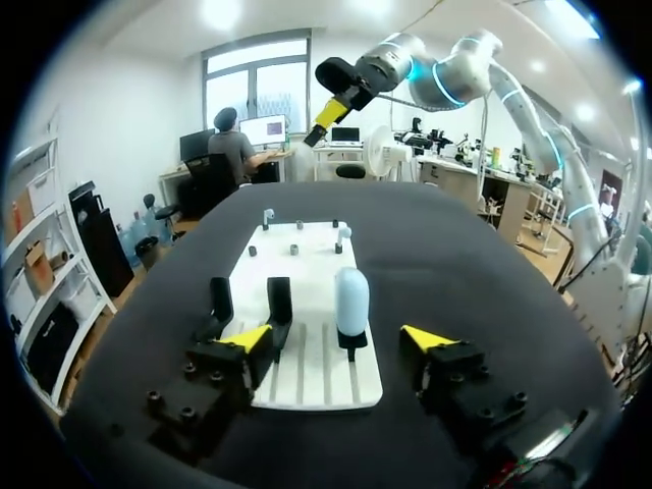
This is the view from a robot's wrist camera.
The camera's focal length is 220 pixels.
What's the z-distance of the pale blue earbud case @ (350, 297) from the camera? I'd say 13.9cm.
Which is the more distant of the empty stands @ (277, 302) and point (280, 374)? The empty stands @ (277, 302), I'd say.
Is point (502, 139) in excess of 100cm from the lens? True or false? true
For the log: distance between the empty stands @ (277, 302) and the pale blue earbud case @ (350, 297)? It comes to 7.2cm.
Point (403, 157) closer than point (286, 108)? True or false? true
hey which is further back, point (290, 161) or point (262, 261) My answer is point (290, 161).
